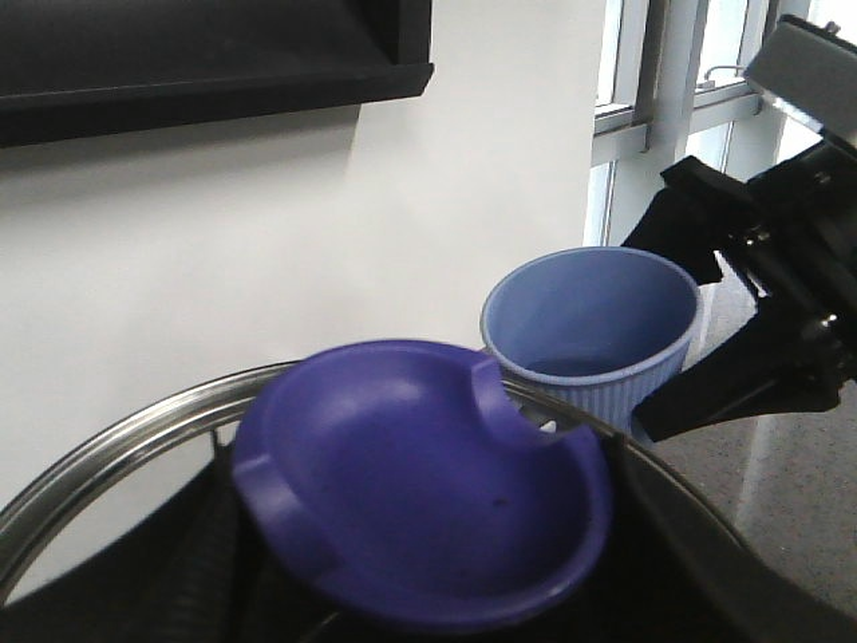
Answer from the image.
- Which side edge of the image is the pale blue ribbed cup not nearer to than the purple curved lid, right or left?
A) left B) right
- A
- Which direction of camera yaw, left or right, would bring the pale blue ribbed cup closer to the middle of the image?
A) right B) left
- A
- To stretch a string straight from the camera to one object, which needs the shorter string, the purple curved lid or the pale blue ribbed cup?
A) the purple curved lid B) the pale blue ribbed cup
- A
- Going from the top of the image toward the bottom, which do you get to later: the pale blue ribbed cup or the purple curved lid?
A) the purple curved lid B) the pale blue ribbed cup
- A
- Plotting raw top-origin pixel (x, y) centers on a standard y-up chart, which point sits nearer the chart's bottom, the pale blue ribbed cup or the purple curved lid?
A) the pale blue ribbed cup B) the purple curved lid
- A
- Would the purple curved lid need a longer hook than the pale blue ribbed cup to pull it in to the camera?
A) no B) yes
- A
